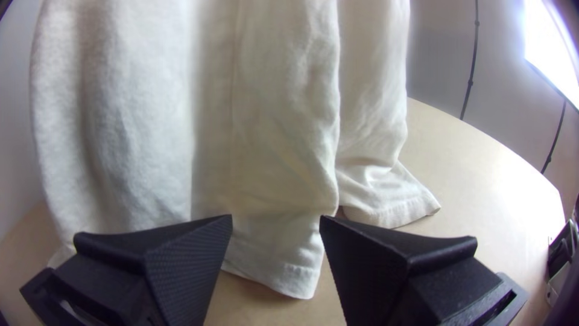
Q1. In terms of depth, which comes first from the camera: point 187,250 or point 446,207?
A1. point 187,250

Q2. is the camera less than 12 cm away from point 180,294
Yes or no?
A2. Yes

Q3. Given point 452,206 and point 307,273, return the one farther from the camera.
A3. point 452,206

